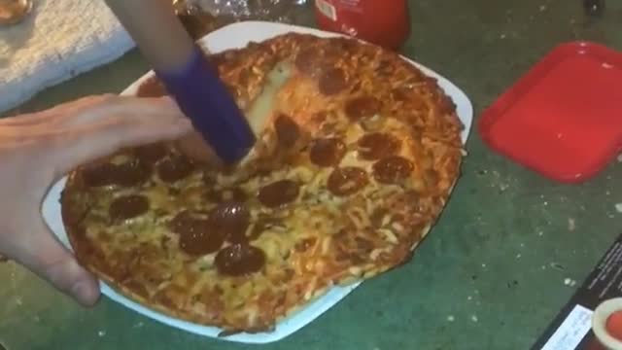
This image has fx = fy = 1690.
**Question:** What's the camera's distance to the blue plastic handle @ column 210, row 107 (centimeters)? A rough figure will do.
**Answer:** 115

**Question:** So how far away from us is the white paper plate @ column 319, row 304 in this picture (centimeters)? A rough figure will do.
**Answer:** 110

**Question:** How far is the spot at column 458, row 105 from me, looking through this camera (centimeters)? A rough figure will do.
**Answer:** 119

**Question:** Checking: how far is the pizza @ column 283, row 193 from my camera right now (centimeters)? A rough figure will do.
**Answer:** 116

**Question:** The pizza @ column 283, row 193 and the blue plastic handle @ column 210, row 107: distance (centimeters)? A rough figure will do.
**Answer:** 8

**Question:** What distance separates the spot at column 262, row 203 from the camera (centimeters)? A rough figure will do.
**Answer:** 116

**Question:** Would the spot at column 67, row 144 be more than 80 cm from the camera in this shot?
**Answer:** yep

